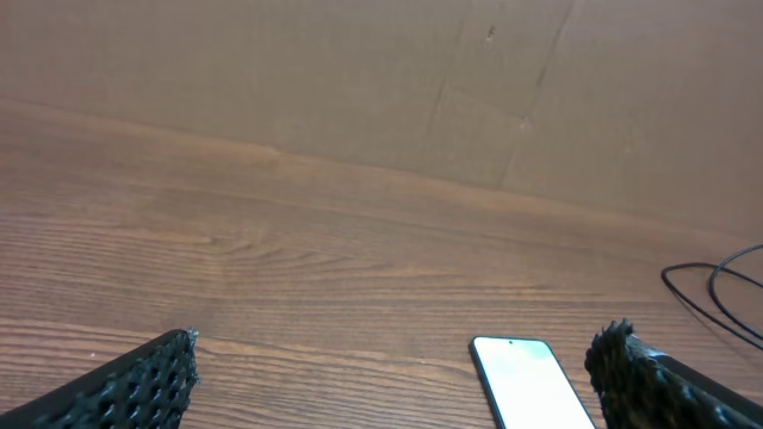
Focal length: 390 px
The phone lies ahead of the gripper tips, along the gripper axis, by thirteen centimetres.
To center on the phone, the arm must translate right.
